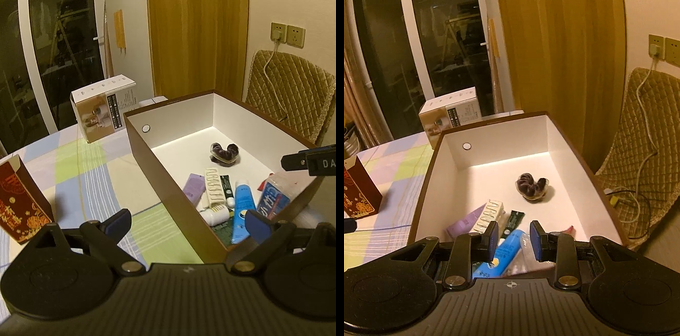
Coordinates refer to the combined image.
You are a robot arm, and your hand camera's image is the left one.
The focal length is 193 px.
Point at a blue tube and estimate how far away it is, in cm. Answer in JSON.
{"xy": [240, 209], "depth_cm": 29.4}
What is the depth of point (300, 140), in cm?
31.4
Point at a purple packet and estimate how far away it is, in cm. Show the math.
Location: (193, 188)
Endpoints: (185, 184), (203, 193)
Span in pixels = sqrt((203 - 185)**2 + (193 - 184)**2) = 20 px
Physical span ~ 3.8 cm
Distance = focal length * physical span / span in pixels = 193 * 3.8 / 20 = 36.7 cm
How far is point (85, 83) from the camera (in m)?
1.528
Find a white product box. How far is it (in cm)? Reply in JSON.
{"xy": [104, 109], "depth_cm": 48.5}
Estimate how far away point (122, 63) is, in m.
0.967
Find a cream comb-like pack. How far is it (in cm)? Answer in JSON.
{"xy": [213, 190], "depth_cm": 32.1}
